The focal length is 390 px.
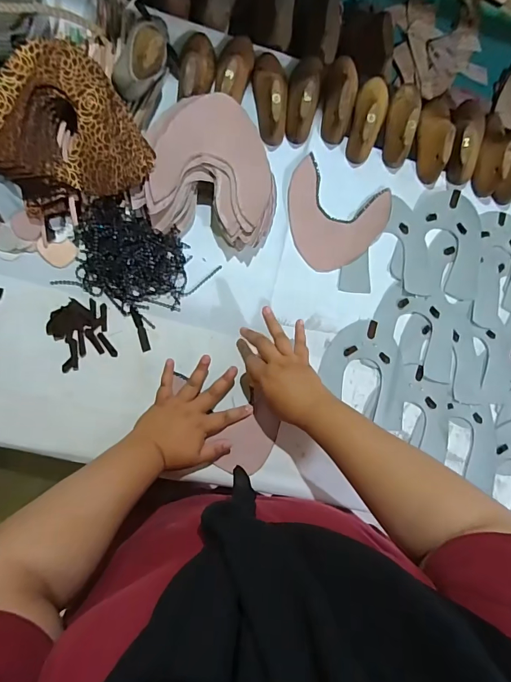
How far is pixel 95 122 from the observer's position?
548 mm

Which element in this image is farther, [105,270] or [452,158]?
[452,158]

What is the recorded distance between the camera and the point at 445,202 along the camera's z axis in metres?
0.694

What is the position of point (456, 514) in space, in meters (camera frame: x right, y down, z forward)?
(0.196, 0.173, 0.365)

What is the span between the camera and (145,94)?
621mm

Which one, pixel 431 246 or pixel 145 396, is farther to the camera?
pixel 431 246

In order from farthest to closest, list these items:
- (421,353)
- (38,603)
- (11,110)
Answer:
(421,353)
(11,110)
(38,603)

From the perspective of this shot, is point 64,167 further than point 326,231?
No

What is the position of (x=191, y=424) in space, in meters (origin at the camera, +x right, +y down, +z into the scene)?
(-0.089, 0.119, 0.526)

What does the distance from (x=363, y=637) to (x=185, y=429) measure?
366mm

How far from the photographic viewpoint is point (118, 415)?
21.38 inches

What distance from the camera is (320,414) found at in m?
0.487

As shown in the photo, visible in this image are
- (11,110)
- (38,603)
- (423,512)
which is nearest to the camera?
(38,603)

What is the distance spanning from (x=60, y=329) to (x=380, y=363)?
0.478 meters

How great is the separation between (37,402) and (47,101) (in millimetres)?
384

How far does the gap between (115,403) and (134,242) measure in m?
0.227

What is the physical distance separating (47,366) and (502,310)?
72.8 cm

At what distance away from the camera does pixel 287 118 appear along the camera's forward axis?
682 millimetres

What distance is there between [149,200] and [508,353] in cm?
61.8

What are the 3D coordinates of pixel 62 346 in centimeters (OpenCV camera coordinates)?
(-27.2, 1.4, 55.1)

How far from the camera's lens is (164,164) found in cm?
58.1

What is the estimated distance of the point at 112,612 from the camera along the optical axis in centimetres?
25.3

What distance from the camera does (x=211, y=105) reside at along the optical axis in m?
0.599
